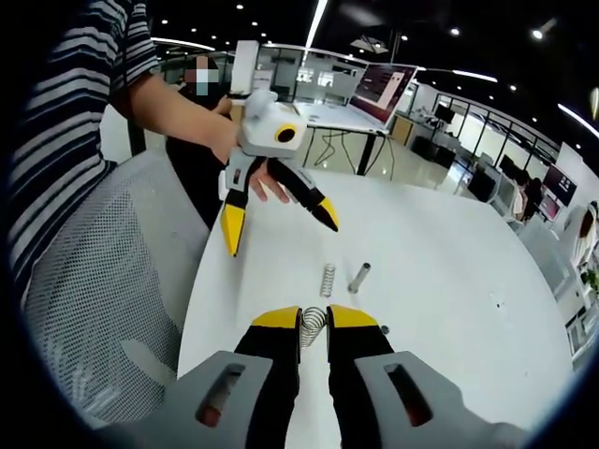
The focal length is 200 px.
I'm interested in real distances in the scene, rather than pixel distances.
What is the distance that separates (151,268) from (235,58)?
5577 mm

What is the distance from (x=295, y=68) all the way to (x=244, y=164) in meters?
5.45

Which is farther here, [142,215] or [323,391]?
[142,215]

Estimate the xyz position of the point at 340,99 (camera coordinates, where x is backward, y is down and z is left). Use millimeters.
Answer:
(-4485, -3226, -863)

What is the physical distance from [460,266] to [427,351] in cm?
24.5

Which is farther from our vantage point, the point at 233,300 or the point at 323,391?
the point at 233,300

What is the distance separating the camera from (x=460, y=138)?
376.3 cm

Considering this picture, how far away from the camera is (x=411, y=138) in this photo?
4006 mm

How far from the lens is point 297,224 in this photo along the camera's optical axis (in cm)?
37.2

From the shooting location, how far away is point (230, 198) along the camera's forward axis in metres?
0.19

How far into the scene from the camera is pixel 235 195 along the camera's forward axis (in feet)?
0.64

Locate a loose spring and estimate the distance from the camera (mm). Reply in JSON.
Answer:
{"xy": [328, 279], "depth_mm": 278}

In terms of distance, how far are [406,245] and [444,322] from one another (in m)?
0.18

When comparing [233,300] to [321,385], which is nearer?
[321,385]

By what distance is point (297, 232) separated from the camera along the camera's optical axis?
1.163 feet

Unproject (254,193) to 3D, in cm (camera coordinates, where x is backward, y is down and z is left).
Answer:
(-42.7, -6.3, 11.9)

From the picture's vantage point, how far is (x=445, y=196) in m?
0.63

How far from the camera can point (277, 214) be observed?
384mm
